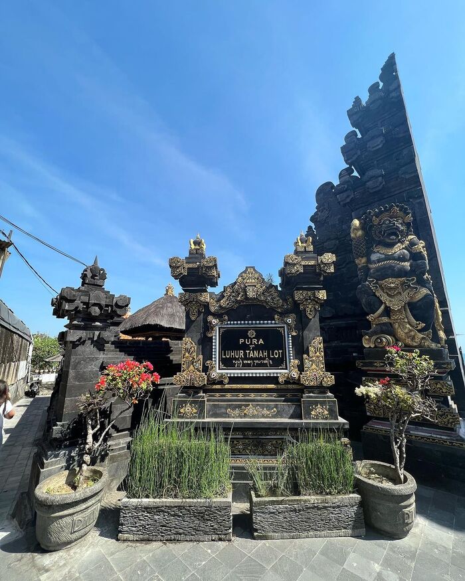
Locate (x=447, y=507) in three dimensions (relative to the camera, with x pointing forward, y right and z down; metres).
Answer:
(4.55, 3.94, 3.98)

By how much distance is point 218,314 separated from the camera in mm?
6160

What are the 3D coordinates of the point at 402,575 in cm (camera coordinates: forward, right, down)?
(315, 216, 361)

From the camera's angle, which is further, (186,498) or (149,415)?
(149,415)

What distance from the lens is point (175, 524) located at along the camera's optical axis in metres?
3.77

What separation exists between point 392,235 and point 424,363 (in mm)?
3902

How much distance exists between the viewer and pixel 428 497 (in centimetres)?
487

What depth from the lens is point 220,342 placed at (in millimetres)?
6008

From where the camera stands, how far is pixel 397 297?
6531 mm

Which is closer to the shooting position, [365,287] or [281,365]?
[281,365]

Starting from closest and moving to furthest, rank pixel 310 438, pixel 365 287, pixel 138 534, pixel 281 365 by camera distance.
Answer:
pixel 138 534 → pixel 310 438 → pixel 281 365 → pixel 365 287

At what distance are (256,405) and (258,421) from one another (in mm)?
362

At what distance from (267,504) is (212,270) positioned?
455cm

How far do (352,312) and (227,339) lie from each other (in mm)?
5250

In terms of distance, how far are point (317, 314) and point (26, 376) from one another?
2641 cm

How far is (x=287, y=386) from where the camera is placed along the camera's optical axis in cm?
566

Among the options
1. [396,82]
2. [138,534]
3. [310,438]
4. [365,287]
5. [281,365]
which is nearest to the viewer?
[138,534]

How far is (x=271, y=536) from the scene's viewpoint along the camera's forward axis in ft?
12.5

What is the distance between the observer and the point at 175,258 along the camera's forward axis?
620cm

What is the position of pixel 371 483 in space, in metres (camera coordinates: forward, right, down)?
(3.96, 2.21, 3.08)

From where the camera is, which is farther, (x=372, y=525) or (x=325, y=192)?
(x=325, y=192)

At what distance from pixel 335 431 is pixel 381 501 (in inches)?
51.7

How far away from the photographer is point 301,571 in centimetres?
321
